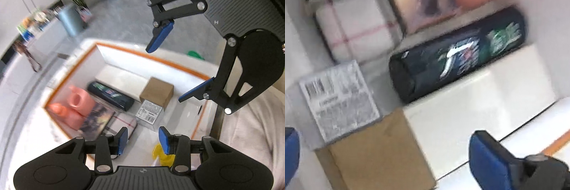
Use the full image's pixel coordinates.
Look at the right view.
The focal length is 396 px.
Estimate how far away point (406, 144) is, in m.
0.266
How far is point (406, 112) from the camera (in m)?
0.292
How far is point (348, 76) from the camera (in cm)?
26.3
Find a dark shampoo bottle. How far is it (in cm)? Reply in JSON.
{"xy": [458, 53], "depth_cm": 31.9}
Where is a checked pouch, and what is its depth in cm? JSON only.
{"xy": [345, 16], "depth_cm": 30.9}
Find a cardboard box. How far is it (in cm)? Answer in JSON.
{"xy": [377, 171], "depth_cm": 25.2}
